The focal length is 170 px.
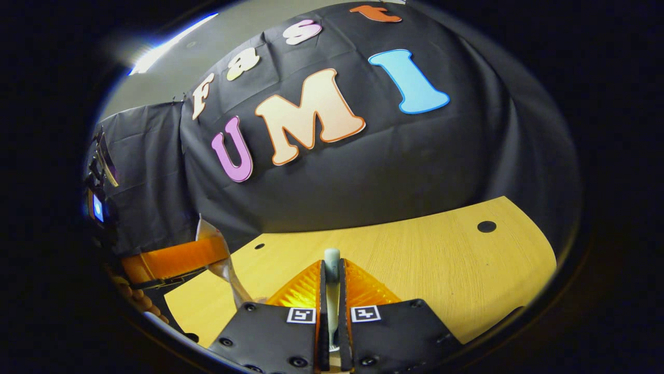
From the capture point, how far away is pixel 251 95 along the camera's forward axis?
55.2cm

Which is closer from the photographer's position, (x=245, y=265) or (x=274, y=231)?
(x=245, y=265)

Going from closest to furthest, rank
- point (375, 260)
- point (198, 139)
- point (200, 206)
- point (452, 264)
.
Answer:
point (452, 264)
point (375, 260)
point (198, 139)
point (200, 206)

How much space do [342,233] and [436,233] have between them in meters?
0.29

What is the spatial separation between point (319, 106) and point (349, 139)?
17.3 cm

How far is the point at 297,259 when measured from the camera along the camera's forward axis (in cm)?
44.6

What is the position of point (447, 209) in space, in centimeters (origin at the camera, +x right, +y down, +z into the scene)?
(35.6, 6.0, 42.5)

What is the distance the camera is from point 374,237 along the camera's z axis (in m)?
0.43

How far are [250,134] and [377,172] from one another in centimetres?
54.0

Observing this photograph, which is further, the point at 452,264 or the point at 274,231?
the point at 274,231

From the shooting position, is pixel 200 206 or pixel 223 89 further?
pixel 200 206

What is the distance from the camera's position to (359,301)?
0.246 ft

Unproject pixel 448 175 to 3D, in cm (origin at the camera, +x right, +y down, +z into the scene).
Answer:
(34.2, -5.5, 40.1)

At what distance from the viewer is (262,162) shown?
0.63 meters

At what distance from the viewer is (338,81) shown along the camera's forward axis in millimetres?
450

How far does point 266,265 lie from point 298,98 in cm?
65.2

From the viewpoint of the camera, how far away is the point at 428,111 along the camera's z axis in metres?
0.37

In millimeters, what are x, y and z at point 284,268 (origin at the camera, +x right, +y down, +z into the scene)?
(-135, 245, 411)

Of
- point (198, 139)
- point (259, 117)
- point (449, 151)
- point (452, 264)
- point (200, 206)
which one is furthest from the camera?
point (200, 206)

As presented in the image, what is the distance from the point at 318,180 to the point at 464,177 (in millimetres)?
482

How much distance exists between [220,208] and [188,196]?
0.41 metres

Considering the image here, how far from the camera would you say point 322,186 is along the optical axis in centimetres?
57.5

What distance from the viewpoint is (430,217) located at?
399mm
